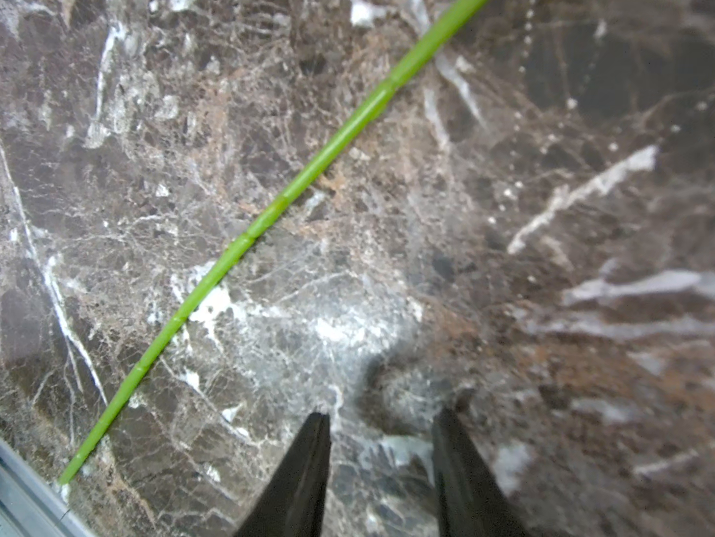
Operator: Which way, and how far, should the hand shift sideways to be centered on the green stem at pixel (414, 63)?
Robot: Lining my fingers up with the green stem at pixel (414, 63) takes a sideways move of 1.0 centimetres right.
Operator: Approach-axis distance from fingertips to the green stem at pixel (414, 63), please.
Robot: The gripper's remaining advance to be level with the green stem at pixel (414, 63) is 4.3 centimetres.
